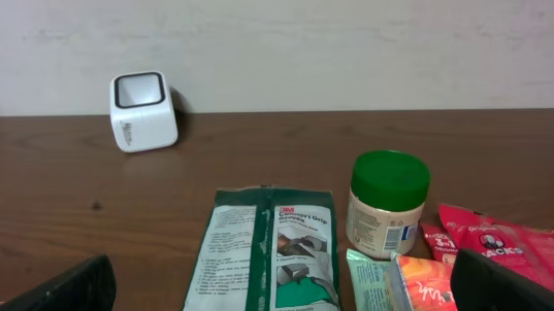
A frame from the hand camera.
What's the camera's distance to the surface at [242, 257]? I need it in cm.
Roughly 30.1 centimeters.
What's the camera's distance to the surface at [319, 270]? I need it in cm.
Roughly 28.0 centimeters.
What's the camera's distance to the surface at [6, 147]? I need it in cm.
Roughly 53.0 centimeters.
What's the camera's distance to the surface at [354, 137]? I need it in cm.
Roughly 53.1 centimeters.
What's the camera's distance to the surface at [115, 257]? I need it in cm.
Roughly 32.3 centimeters.
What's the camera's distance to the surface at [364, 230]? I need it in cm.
Roughly 30.2 centimeters.
